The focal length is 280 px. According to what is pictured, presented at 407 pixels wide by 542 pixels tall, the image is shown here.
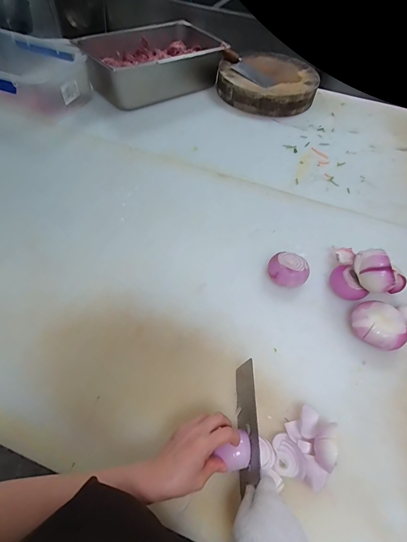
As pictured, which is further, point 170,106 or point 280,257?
point 170,106

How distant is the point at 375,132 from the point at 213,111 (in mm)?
614

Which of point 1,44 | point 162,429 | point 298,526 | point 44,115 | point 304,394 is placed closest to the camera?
point 298,526

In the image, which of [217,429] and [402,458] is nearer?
[217,429]

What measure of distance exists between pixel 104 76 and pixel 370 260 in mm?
1112

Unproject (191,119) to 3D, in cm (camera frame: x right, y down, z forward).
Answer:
(-4.4, -53.4, 97.6)

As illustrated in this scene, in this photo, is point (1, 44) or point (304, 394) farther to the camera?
point (1, 44)

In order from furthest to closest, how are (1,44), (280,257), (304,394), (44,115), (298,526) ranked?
(1,44), (44,115), (280,257), (304,394), (298,526)

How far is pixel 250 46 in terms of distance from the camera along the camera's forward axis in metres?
2.174

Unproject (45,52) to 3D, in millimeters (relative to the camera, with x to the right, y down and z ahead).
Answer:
(-589, -817, 1032)

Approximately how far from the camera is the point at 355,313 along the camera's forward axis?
0.572 metres

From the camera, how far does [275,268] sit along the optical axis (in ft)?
2.029

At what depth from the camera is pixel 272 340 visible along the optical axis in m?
0.560

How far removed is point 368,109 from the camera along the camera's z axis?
115.0 centimetres

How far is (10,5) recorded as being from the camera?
1.719m

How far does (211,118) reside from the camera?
3.240 ft

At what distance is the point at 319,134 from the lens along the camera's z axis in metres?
1.022

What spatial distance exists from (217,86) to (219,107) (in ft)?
0.465

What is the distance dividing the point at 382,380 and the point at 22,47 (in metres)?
1.542

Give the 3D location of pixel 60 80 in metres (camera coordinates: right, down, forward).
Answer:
(-0.467, -0.624, 0.907)

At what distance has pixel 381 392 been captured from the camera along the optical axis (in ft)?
1.711

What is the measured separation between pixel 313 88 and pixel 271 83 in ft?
0.529

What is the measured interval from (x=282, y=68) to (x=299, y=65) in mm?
94
